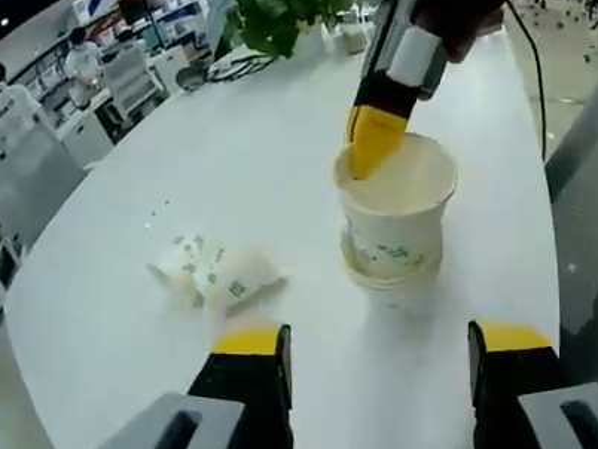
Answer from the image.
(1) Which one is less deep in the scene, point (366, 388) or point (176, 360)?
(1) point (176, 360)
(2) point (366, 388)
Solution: 2
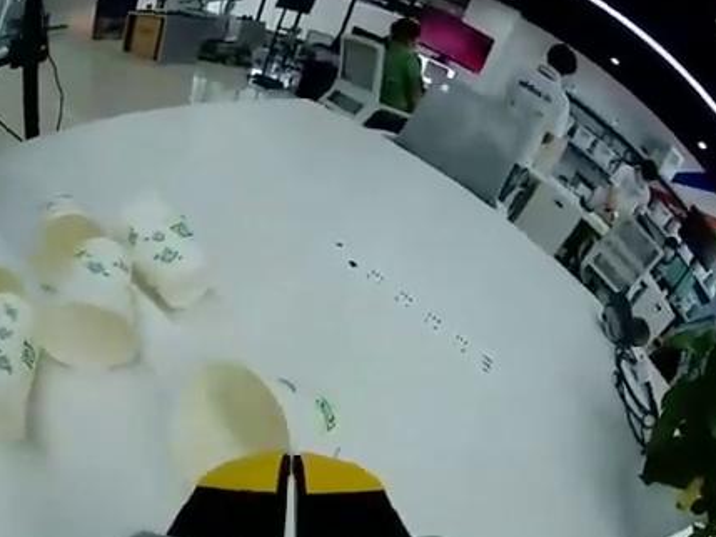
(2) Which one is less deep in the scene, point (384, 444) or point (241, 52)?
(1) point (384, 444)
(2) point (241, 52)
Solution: 1
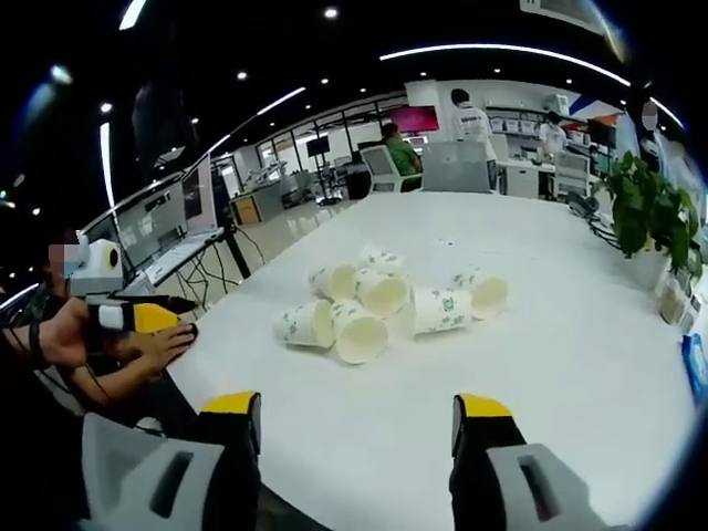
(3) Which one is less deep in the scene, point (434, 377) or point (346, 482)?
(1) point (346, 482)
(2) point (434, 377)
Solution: 1
